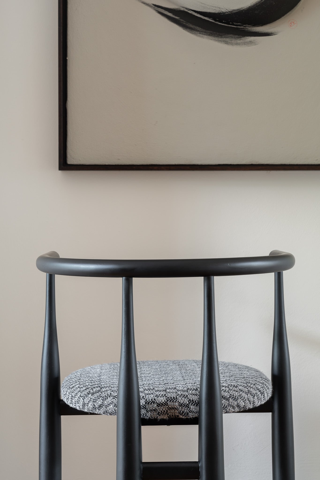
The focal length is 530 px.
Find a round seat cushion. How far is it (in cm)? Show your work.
Location: (164, 388)
Opposite edges: (61, 390), (271, 387)
Span in pixels = sqrt((271 - 61)**2 + (390 - 387)**2) = 210 px
Real span ~ 44.5 cm
Distance from the camera = focal length * real span / span in pixels = 530 * 44.5 / 210 = 112.3 cm
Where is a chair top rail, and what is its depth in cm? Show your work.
Location: (166, 265)
Opposite edges: (38, 267), (293, 265)
Span in pixels = sqrt((293 - 38)**2 + (267 - 265)**2) = 255 px
Real span ~ 48.1 cm
Distance from the camera = focal length * real span / span in pixels = 530 * 48.1 / 255 = 100.0 cm
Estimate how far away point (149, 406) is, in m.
1.061
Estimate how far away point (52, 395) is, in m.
1.181
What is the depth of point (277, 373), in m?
1.233
